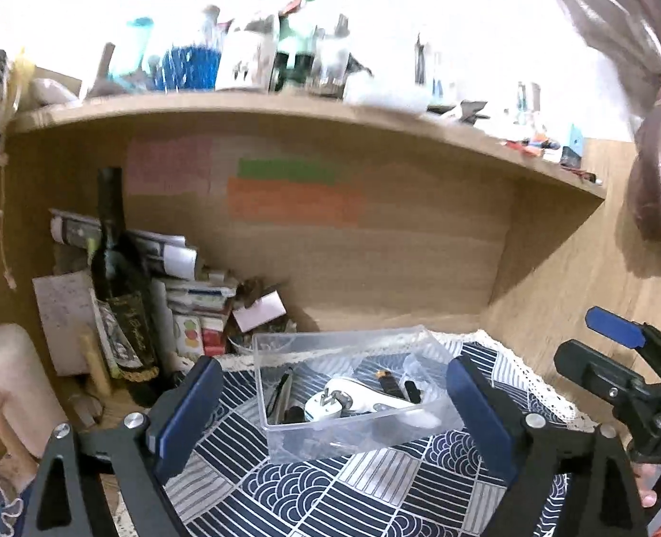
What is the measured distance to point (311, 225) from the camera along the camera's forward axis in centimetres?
44.4

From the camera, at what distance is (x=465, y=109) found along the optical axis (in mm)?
202

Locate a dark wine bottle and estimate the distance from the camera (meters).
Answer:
(122,294), 0.242 meters

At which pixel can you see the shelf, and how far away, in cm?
[287, 108], 19.4 cm

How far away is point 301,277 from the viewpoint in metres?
0.47

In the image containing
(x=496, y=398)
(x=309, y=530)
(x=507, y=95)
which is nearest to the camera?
(x=496, y=398)

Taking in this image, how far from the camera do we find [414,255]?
1.615 ft

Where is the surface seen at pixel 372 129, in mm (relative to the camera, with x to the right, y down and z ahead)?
(35, -119, 230)

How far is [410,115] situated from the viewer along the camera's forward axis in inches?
8.15

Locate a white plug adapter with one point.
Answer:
(325, 404)

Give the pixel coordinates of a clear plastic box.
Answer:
(348, 439)

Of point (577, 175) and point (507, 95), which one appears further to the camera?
point (507, 95)

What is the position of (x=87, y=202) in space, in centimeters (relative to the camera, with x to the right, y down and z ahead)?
(-39.6, -11.1, 34.8)

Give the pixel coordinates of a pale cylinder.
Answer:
(10, 389)

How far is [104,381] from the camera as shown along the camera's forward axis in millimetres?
278

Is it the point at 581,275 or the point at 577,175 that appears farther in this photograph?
the point at 581,275

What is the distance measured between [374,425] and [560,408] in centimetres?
33.4

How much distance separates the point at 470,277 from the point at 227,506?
54.0cm

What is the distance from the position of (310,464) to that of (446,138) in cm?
34.0

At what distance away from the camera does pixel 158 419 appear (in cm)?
6.7

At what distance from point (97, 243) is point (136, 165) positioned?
0.544 feet

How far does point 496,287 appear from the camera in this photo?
53.2cm

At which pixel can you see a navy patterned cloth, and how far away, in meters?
(358,504), 0.214 meters
